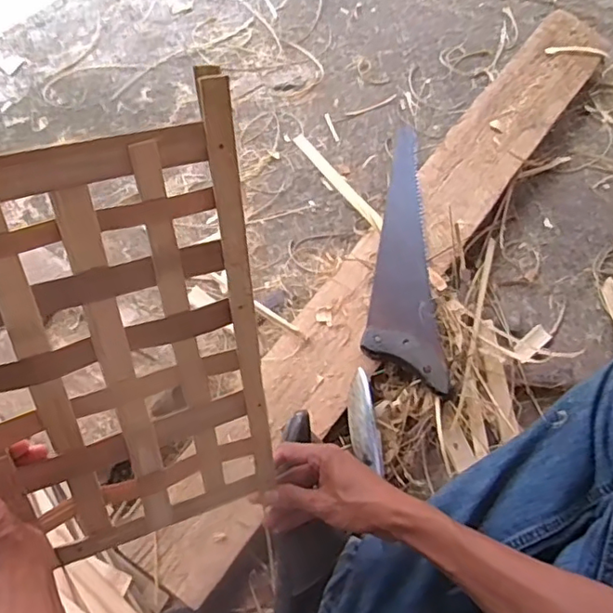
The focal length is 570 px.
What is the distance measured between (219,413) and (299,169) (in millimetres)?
559

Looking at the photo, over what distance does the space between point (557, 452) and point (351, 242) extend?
451 mm

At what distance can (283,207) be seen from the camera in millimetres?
917

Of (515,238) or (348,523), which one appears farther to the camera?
(515,238)

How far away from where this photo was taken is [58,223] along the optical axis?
0.368 metres

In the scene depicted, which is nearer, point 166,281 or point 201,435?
point 166,281

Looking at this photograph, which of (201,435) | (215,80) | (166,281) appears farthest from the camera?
(201,435)

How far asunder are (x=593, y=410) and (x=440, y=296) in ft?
0.943

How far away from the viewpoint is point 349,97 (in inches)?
39.62

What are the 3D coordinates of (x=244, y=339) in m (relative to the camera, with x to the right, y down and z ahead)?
(-0.051, 0.027, 0.468)

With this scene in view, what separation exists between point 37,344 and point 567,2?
3.808ft

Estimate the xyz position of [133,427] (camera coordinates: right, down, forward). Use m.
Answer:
(-0.142, 0.099, 0.464)

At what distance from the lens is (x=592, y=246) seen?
882 millimetres

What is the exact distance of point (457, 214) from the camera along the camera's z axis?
2.752ft

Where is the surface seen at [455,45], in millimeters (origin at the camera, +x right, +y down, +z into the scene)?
(278, -486, 1059)

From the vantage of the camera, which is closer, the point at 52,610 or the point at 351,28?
the point at 52,610

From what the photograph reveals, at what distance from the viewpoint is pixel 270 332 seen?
0.810 metres

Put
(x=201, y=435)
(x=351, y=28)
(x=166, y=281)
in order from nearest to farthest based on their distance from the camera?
(x=166, y=281) → (x=201, y=435) → (x=351, y=28)

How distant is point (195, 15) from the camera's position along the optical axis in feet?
3.588

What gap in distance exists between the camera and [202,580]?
0.638 m

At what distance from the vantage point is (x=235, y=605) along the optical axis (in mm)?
653

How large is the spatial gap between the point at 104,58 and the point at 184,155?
0.794m

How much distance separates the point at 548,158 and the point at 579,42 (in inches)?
8.71
